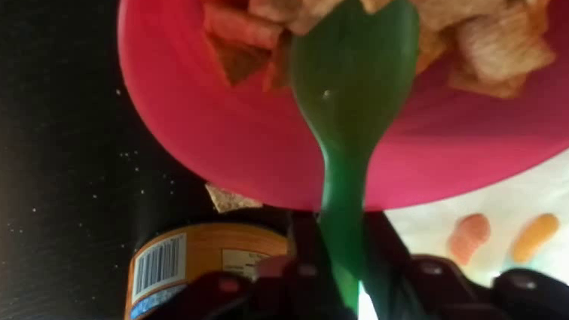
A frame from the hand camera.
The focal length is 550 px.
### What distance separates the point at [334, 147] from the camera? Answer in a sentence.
As far as I can tell, the point at [334, 147] is 14.2 centimetres from the camera.

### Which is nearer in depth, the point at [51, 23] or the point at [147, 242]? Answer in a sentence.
Depth-wise, of the point at [51, 23] and the point at [147, 242], the nearer is the point at [51, 23].

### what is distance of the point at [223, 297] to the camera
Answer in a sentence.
Along the camera's viewing axis, the point at [223, 297] is 11.3 centimetres out.

